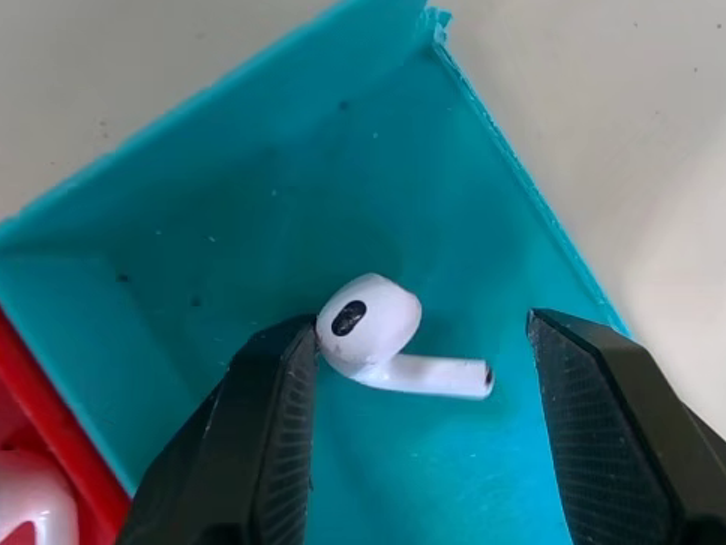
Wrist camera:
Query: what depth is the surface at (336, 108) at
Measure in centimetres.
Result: approximately 10.7 cm
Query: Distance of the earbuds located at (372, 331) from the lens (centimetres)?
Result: approximately 9.4 cm
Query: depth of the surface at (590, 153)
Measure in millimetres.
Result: approximately 112 mm
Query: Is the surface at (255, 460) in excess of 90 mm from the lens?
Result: no
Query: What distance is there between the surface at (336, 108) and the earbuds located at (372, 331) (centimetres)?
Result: approximately 4.1 cm
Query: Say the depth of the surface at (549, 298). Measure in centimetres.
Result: approximately 11.1 cm
